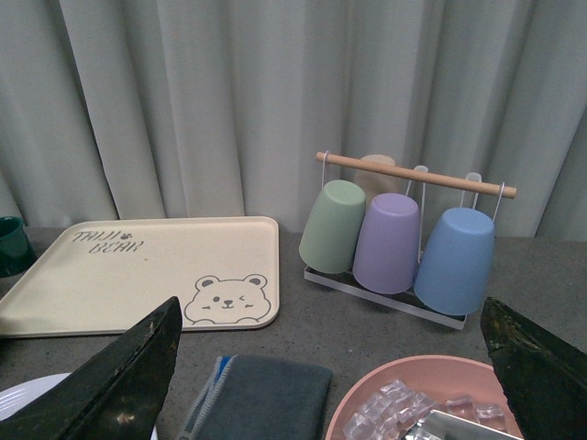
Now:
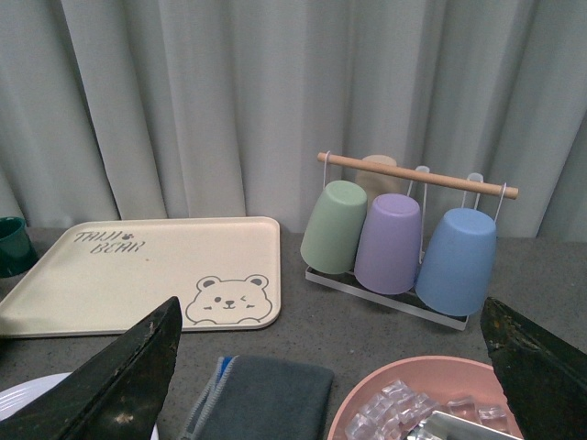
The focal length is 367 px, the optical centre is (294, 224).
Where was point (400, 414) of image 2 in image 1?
[398, 413]
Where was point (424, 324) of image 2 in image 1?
[422, 324]
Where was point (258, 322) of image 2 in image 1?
[256, 321]
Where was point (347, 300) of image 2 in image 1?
[345, 299]
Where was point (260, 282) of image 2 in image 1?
[258, 282]
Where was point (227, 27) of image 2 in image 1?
[225, 26]
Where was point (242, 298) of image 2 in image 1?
[241, 297]
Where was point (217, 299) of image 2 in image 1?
[216, 298]
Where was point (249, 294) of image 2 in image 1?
[247, 294]
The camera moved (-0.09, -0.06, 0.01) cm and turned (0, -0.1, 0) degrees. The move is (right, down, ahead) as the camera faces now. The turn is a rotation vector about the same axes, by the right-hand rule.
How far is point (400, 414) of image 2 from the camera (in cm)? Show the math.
Same point in image 1: (398, 413)
Lens distortion: small
With the camera's turn undone = (398, 413) rotated by (0, 0.1, 0) degrees = (399, 413)
Shift in x = 399 - 400 = -1 px, too small to triangulate
Depth ≈ 28.7 cm
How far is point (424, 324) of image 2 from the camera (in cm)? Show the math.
Same point in image 1: (422, 324)
Lens distortion: small
With the camera's turn undone = (422, 324) rotated by (0, 0.1, 0) degrees = (423, 324)
Shift in x = 423 - 424 = -1 px, too small to triangulate
Depth ≈ 46.8 cm
